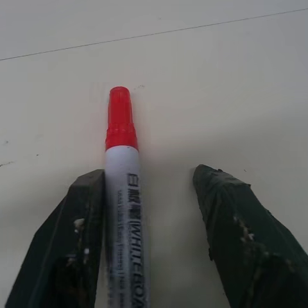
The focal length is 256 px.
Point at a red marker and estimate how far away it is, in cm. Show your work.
Location: (125, 212)
Opposite edges: (106, 198), (140, 197)
Span in pixels = sqrt((140 - 106)**2 + (198 - 197)**2) = 34 px
True span ~ 1.3 cm
Distance from the camera = focal length * true span / span in pixels = 256 * 1.3 / 34 = 9.8 cm
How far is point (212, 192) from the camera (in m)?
0.085
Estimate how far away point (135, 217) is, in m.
0.090
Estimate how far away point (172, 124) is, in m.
0.121
